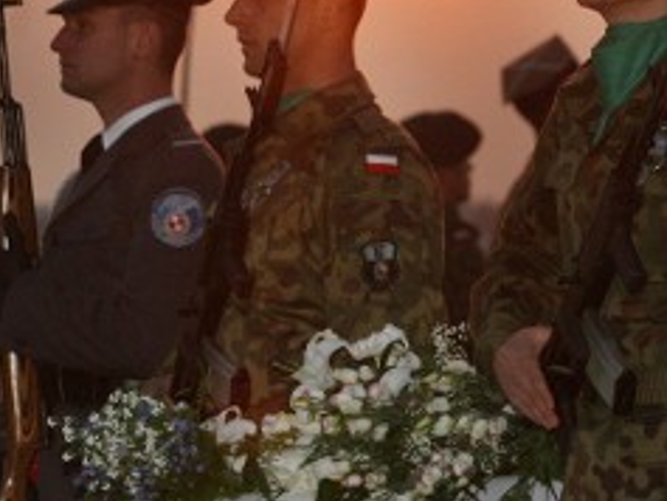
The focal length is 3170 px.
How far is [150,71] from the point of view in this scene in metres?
8.59

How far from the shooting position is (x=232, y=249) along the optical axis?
765 centimetres

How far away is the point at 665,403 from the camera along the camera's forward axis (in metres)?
6.01

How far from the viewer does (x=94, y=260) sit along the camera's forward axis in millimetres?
8439

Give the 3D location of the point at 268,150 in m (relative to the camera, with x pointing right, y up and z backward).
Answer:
(-0.16, 0.24, -7.72)

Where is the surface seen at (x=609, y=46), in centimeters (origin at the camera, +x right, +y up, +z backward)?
(54, 40, -626)

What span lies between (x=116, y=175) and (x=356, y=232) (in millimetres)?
1155

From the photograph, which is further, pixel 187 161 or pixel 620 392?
pixel 187 161

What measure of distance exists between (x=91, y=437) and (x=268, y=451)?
47cm

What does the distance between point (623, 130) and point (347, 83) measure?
5.80 feet

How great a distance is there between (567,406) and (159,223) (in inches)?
90.1

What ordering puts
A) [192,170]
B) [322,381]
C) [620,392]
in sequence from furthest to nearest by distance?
1. [192,170]
2. [322,381]
3. [620,392]

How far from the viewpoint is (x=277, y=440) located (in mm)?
7109

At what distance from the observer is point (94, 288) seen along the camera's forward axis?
8.35m

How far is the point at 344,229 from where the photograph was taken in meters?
7.52

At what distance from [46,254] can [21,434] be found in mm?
514

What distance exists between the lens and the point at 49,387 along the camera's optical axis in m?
8.50

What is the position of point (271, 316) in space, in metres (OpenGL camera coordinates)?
(-0.15, -0.16, -7.61)

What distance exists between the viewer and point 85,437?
289 inches

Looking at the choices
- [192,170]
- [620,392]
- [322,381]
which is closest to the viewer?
[620,392]

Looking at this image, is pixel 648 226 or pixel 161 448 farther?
pixel 161 448

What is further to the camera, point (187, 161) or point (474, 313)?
point (187, 161)

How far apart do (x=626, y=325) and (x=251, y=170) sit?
188 cm
